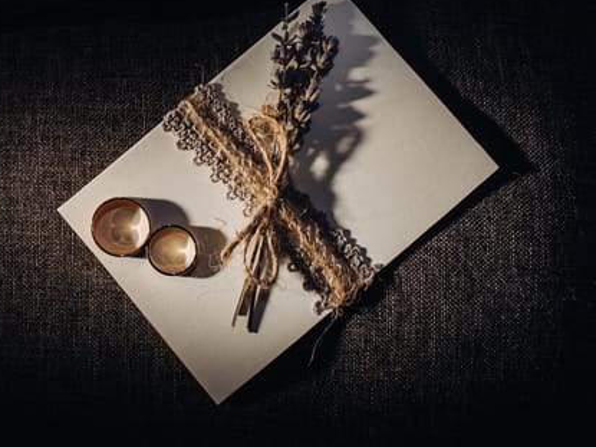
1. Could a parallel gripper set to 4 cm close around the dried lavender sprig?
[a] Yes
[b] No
[a] Yes
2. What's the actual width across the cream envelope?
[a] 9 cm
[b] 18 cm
[a] 9 cm
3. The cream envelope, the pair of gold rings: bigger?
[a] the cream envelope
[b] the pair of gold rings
[a] the cream envelope
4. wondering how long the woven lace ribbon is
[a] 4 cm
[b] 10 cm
[b] 10 cm
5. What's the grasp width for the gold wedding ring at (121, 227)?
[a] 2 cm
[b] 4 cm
[a] 2 cm
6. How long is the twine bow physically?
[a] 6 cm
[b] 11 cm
[a] 6 cm
